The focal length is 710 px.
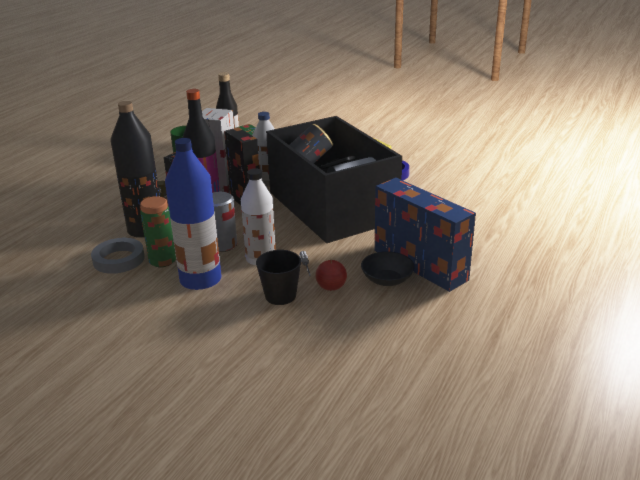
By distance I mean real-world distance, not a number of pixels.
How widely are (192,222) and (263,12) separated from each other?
245.2 cm

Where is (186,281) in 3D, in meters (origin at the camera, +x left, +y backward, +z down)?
(0.275, -1.469, 0.085)

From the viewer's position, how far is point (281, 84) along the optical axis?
8.535ft

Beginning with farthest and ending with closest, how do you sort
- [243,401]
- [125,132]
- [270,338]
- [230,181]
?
1. [230,181]
2. [125,132]
3. [270,338]
4. [243,401]

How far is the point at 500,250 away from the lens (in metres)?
1.579

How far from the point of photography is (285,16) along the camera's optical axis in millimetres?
3498

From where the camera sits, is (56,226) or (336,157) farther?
(336,157)

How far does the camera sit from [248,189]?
58.12 inches

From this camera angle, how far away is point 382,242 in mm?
1556

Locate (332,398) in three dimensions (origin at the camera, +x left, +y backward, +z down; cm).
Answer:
(-2.1, -118.8, 26.4)

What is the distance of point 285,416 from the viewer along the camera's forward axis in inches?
45.46

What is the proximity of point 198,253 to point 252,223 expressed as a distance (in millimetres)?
136

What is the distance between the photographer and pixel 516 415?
1.145m

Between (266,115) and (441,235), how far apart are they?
0.628m

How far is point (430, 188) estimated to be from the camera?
72.79 inches

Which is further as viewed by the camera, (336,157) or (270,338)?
(336,157)

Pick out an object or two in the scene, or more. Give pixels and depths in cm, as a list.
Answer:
- bottle (133, 166): 157.2 cm

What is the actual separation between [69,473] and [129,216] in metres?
0.707
